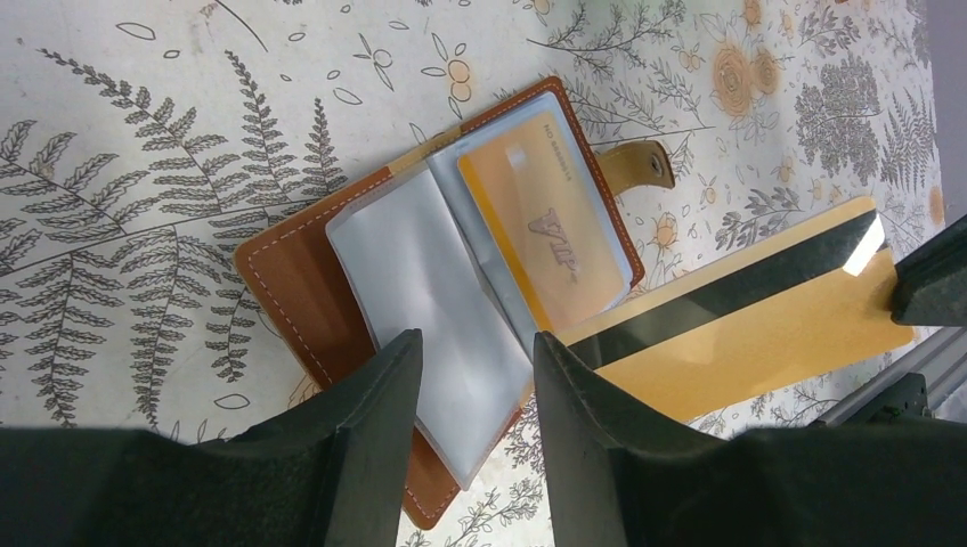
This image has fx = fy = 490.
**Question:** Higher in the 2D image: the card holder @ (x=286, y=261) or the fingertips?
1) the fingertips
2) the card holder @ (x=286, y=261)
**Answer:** 2

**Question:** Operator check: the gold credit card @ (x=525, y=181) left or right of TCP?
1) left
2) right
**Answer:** 2

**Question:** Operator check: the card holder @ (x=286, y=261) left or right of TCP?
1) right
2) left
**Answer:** 2

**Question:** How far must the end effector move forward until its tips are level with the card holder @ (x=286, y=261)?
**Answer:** 0.7 cm

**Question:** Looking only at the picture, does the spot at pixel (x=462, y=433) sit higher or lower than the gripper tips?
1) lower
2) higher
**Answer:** 1

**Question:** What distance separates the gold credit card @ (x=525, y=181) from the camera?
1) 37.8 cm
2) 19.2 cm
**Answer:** 2

